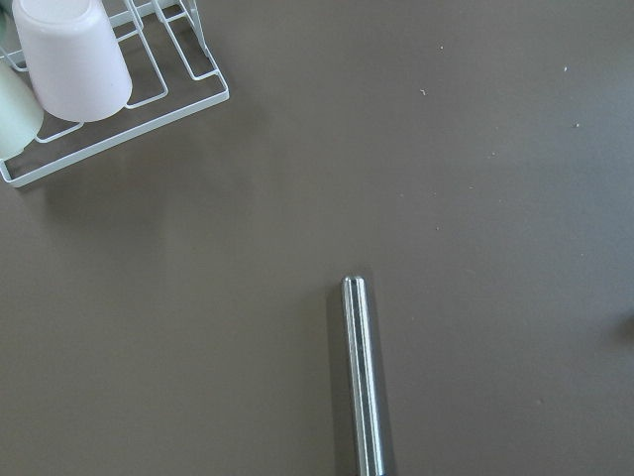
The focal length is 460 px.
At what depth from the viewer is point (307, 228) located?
0.456m

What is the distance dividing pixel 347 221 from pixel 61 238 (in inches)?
10.69

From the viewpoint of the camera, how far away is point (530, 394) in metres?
0.436

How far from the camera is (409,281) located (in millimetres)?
452

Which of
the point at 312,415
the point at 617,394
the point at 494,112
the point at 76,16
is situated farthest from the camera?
the point at 494,112

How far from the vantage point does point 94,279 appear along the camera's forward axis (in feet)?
1.396

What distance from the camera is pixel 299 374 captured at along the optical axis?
421 millimetres

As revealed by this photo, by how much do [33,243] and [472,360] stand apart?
0.427 metres

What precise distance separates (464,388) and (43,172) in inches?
17.66

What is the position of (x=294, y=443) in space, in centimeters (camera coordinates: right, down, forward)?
(-2.0, 17.9, 40.6)

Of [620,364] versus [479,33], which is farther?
[479,33]

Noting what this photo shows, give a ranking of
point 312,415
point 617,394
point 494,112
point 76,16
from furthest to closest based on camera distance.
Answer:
point 494,112
point 617,394
point 312,415
point 76,16

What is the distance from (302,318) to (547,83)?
1.261 feet

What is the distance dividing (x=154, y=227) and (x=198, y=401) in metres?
0.166

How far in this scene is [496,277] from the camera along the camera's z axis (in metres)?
0.461

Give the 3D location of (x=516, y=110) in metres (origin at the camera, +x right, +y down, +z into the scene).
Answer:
(0.221, -0.144, 0.511)

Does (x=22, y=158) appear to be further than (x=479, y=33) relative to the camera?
No

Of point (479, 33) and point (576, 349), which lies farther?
point (479, 33)

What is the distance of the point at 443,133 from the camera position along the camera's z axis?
49.6 centimetres

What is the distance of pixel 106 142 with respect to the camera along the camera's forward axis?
1.479 ft

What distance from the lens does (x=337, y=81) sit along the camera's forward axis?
500 mm

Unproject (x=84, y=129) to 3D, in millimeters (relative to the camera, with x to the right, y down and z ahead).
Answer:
(-231, -111, 457)

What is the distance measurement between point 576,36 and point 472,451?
48.2 cm
